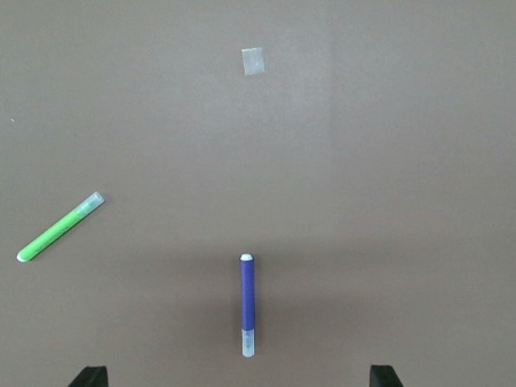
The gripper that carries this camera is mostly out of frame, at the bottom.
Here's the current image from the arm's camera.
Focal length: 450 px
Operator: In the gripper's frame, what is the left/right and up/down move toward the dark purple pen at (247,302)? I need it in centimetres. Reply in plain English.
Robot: The gripper should go 1.6 centimetres to the left and 8.9 centimetres down.
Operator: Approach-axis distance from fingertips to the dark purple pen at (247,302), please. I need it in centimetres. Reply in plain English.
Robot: About 38.4 centimetres along the axis.
